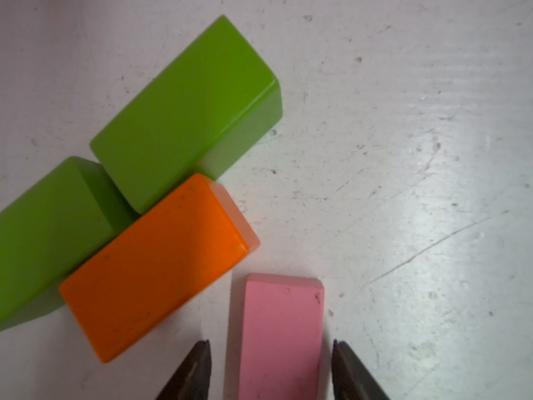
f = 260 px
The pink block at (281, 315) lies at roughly 91 millimeters from the camera.
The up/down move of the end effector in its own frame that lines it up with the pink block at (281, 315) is 16 millimeters up.
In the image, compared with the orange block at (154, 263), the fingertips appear lower.
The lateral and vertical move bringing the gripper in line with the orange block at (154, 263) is 36 millimeters left and 38 millimeters up.
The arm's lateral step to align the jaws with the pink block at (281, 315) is 4 millimeters right.
